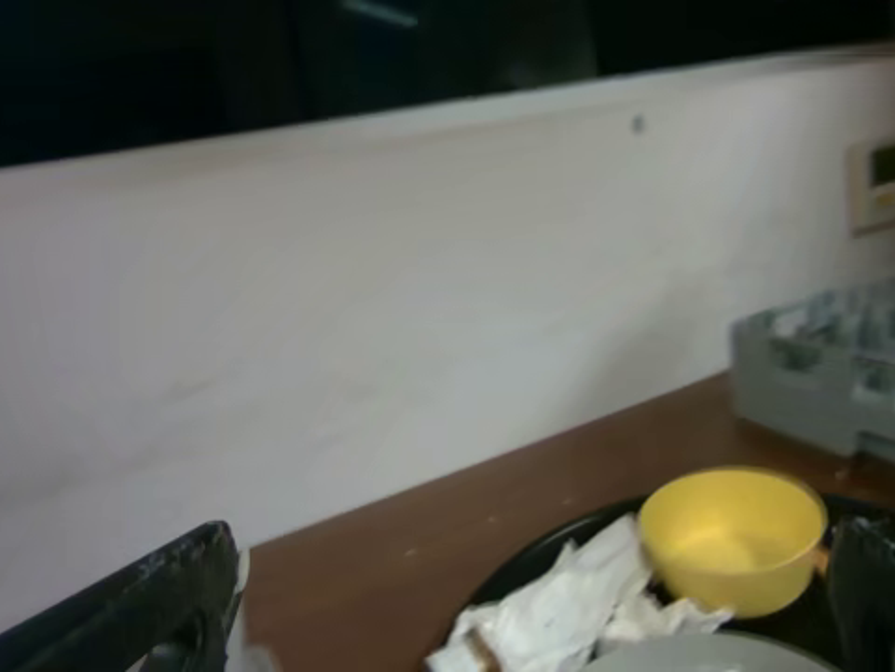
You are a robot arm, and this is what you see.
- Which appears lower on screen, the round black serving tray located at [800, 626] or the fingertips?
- the round black serving tray located at [800, 626]
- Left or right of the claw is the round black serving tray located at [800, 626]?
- right
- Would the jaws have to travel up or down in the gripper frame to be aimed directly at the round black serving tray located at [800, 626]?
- down
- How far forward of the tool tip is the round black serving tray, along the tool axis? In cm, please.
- 18.4 cm
